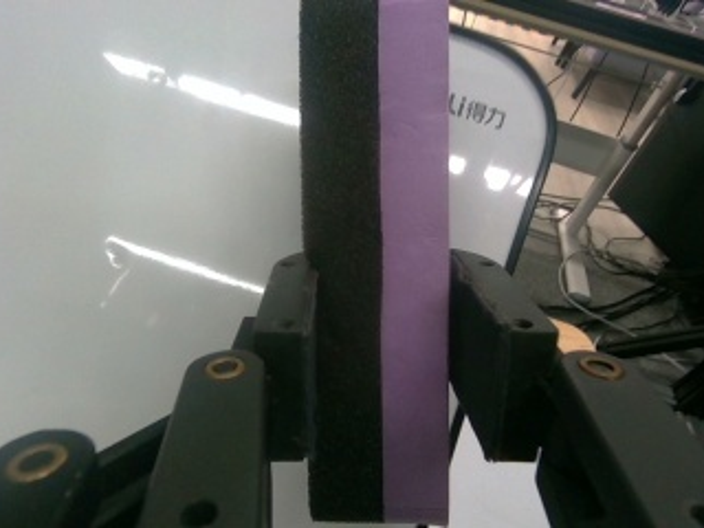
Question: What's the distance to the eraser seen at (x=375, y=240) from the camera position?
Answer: 3.7 in

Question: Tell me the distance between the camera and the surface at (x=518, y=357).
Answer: 3.0 in

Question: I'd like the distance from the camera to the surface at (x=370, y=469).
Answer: 3.9 in

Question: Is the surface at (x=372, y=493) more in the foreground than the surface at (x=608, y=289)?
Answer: yes

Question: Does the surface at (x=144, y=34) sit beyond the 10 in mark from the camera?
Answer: no

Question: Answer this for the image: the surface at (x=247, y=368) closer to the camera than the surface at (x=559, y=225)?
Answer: yes

